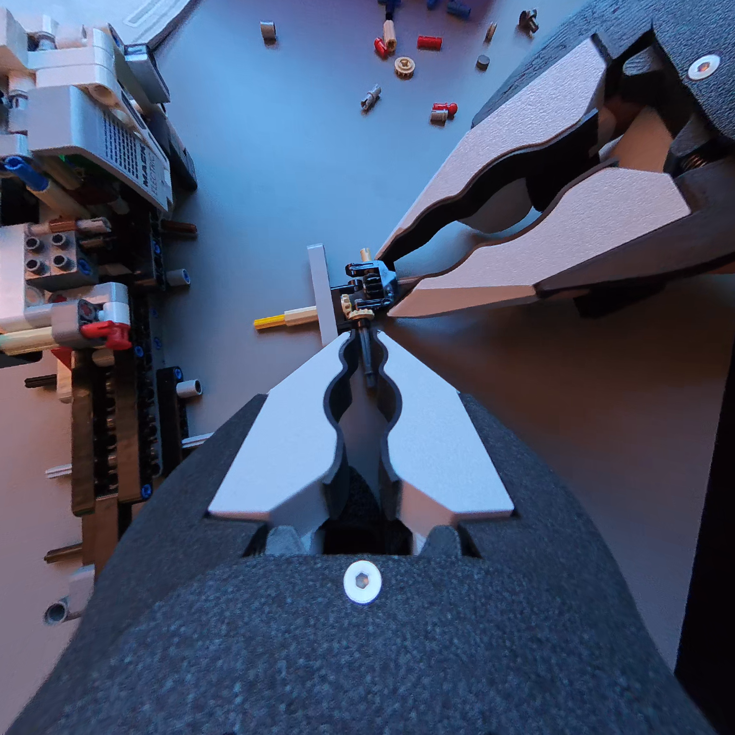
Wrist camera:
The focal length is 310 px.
depth to the partly built truck model at (99, 159) - 0.101 m
the grey beam at (320, 294) distance from lens - 0.150 m
camera-to-tan sleeve at (302, 316) distance - 0.149 m
the tan gear at (405, 67) distance to camera - 0.191 m
camera-to-black gear housing at (371, 284) distance - 0.149 m
